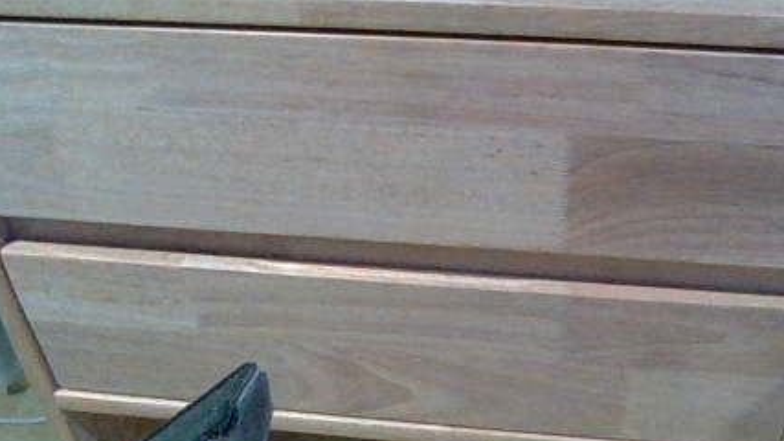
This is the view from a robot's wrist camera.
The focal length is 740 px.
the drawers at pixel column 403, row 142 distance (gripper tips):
33.4 centimeters
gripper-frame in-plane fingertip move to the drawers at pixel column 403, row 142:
left by 6.0 centimeters and down by 9.1 centimeters
